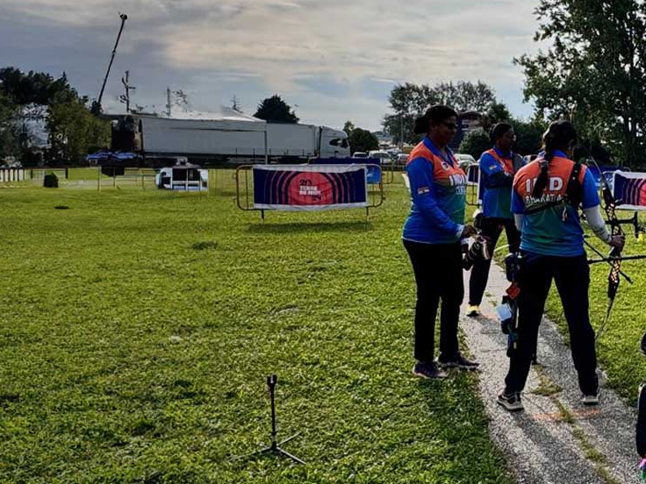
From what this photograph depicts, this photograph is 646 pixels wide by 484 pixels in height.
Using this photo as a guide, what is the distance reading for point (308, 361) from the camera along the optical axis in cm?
692

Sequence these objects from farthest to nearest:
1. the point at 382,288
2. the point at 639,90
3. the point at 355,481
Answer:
the point at 639,90 > the point at 382,288 > the point at 355,481

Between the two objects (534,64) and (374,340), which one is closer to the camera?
(374,340)

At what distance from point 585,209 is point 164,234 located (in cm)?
1300

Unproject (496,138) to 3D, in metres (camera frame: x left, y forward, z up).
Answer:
(-1.73, 7.55, 1.07)

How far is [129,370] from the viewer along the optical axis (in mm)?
6621

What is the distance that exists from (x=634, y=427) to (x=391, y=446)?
177 cm

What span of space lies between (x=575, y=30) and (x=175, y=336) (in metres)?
41.2

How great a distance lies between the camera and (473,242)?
237 inches

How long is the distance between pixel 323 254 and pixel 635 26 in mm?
35518

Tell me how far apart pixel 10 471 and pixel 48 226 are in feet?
51.7

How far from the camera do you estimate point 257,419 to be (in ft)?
17.9

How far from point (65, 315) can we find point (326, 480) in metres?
5.37

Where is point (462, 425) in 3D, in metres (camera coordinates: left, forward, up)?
(-0.93, 5.28, -1.25)

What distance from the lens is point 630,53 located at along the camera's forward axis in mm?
42284

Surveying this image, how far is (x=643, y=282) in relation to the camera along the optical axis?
11184 millimetres

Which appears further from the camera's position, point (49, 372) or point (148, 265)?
point (148, 265)

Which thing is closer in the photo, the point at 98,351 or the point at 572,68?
the point at 98,351

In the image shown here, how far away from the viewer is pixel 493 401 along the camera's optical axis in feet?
19.3

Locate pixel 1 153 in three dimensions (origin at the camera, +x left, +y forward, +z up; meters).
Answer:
(34.17, 74.93, 9.36)

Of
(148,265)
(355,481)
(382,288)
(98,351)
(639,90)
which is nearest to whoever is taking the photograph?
(355,481)

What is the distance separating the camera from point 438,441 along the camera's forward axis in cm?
501

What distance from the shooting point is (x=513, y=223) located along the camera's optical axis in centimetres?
829
